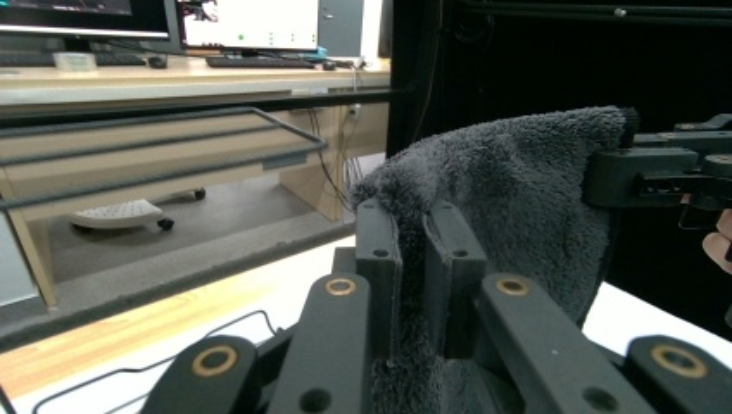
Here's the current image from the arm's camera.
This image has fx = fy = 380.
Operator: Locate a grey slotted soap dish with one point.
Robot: not in frame
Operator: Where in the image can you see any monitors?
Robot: (251, 21)
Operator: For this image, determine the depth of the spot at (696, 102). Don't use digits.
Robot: ninety-eight centimetres
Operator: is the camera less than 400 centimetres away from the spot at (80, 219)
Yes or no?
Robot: yes
